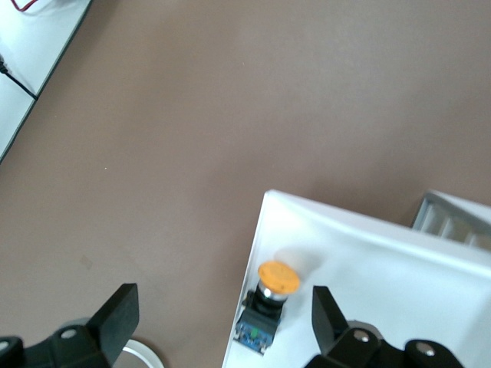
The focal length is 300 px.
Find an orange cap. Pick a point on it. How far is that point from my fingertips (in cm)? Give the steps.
Where the fingertips would meet: pixel (227, 293), depth ≈ 16.4 cm
Orange cap: pixel (278, 277), depth ≈ 26.1 cm
Ahead = object depth - fingertip depth = 26.1 - 16.4 = 9.7 cm
Right of the fingertips ≈ 3.8 cm
Down from the fingertips ≈ 2.2 cm
Distance = √(ahead² + right² + down²) = √(9.7² + 3.8² + 2.2²) = 10.6 cm
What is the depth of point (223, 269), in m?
0.54
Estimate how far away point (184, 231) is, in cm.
54.8
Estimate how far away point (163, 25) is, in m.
0.49
